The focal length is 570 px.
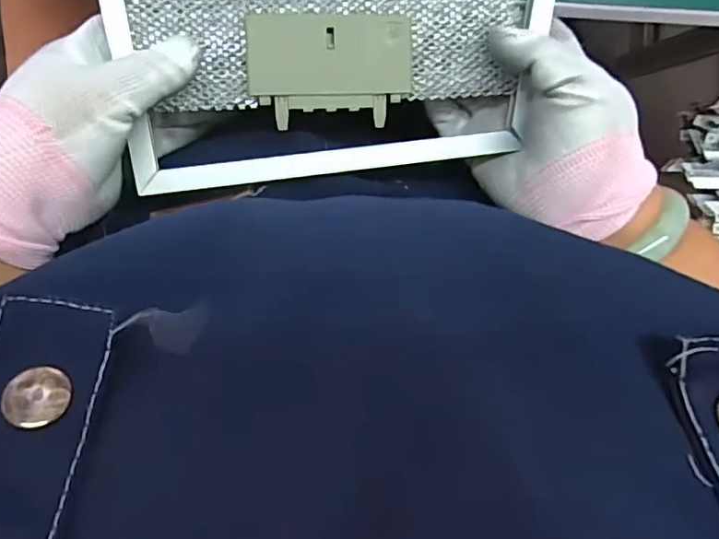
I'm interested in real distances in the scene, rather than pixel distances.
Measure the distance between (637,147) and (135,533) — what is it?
10.61 inches

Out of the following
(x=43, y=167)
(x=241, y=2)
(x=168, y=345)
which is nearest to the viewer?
(x=168, y=345)

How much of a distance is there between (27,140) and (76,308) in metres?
0.124

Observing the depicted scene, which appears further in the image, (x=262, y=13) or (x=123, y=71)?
(x=262, y=13)

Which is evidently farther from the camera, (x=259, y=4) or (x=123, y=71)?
(x=259, y=4)

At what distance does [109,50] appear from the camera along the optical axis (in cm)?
25.7

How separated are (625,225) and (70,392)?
25.3 cm

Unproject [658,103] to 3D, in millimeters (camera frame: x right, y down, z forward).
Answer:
(591, -335, 1184)

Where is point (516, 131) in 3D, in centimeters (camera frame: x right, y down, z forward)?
(8.3, -7.5, 31.1)

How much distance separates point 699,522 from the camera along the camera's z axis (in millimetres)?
146

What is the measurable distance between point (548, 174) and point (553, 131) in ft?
0.070

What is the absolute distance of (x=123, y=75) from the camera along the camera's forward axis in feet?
0.777

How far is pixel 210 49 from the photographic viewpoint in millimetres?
278

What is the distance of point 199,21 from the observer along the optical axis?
275mm

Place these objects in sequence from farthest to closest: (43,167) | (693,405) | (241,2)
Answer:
1. (241,2)
2. (43,167)
3. (693,405)

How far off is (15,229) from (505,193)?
237 millimetres

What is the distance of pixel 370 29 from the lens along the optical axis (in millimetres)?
289

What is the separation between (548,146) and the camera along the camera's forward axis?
283mm

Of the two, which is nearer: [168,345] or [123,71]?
[168,345]

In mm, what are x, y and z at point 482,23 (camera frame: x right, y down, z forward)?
(64, -131, 303)

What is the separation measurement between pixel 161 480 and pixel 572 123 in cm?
23.5

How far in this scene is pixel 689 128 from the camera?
0.519m

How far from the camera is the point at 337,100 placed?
11.65 inches
